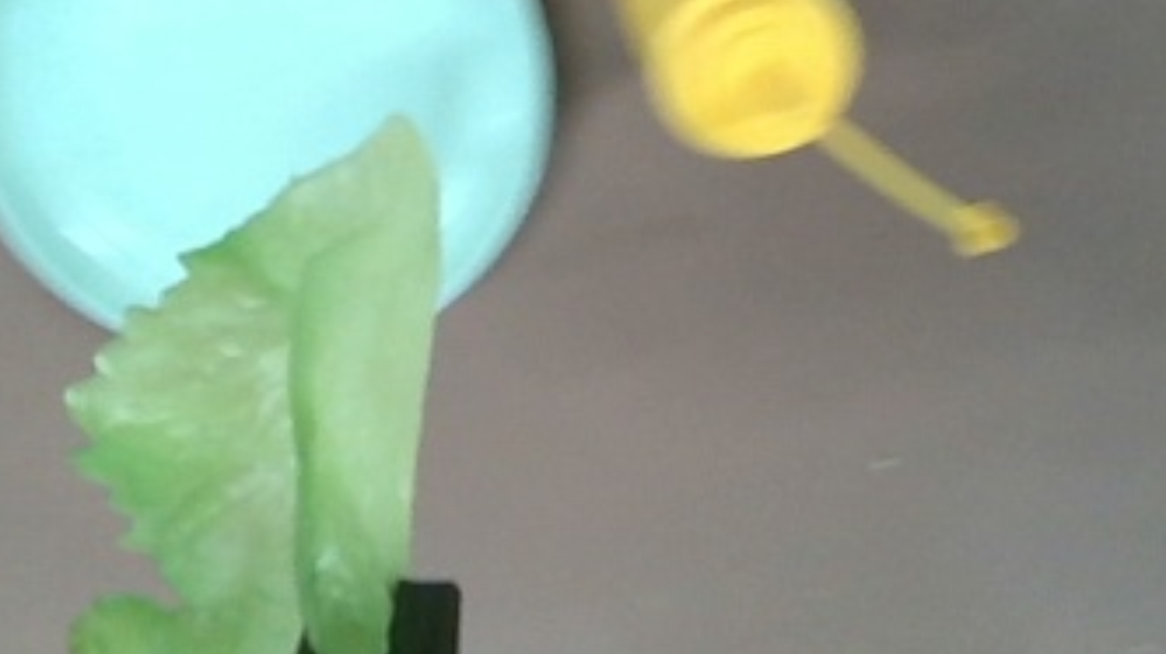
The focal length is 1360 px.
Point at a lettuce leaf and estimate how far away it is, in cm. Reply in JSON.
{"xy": [250, 410], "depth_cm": 15.5}
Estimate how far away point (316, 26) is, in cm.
46.9
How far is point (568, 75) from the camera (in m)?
0.482
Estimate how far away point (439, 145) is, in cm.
48.1
